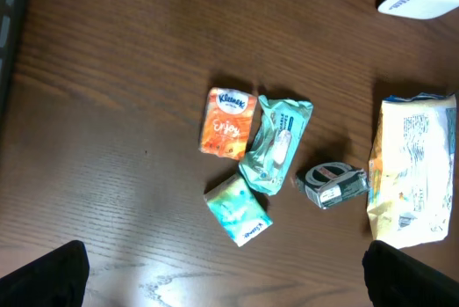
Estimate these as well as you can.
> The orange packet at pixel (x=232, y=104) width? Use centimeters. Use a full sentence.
The orange packet at pixel (x=232, y=104) has a width of 5.0cm.
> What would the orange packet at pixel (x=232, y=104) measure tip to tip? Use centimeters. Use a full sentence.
Judging from the image, the orange packet at pixel (x=232, y=104) is about 7.4cm long.
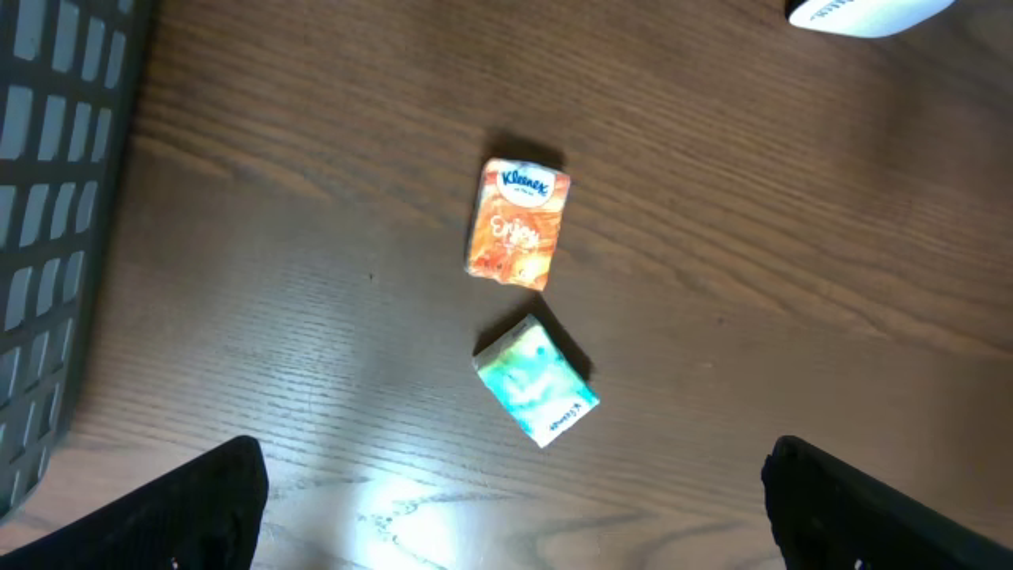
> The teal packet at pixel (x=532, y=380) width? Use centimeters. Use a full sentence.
The teal packet at pixel (x=532, y=380) has a width of 5.0cm.
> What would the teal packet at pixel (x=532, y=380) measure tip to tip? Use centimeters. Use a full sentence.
Judging from the image, the teal packet at pixel (x=532, y=380) is about 7.5cm long.
